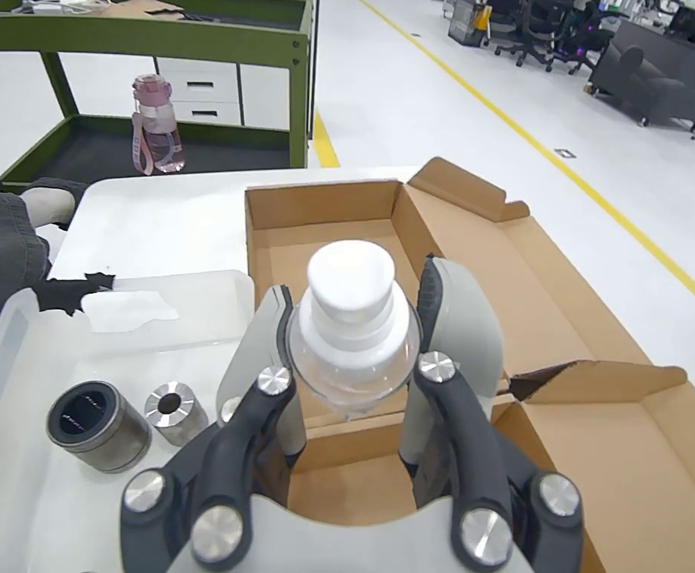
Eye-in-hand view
Between the spot at pixel (471,36) and the pink bottle near (152,127), the nearer to the camera turns out to be the pink bottle near (152,127).
Between the spot at pixel (685,52) and the spot at pixel (262,194), the nearer to the camera turns out to be the spot at pixel (262,194).
Between the small steel cylinder near (173,412) and the green cart near (111,34), the nearer to the camera turns out to be the small steel cylinder.
Between the black-and-steel bearing near (96,427) and the spot at pixel (520,152), the nearer to the camera turns out to be the black-and-steel bearing near (96,427).
